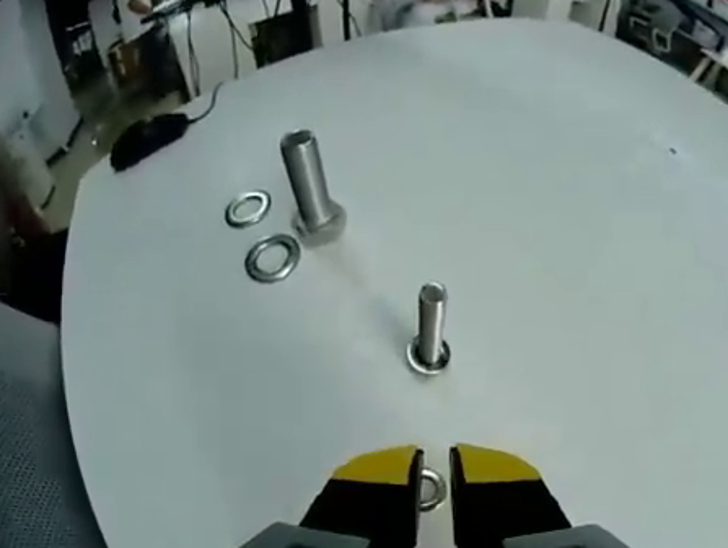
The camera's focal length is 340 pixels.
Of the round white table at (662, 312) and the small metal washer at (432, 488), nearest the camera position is the small metal washer.
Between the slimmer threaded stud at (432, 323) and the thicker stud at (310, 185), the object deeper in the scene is the thicker stud.
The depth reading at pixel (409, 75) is 35.6 cm.
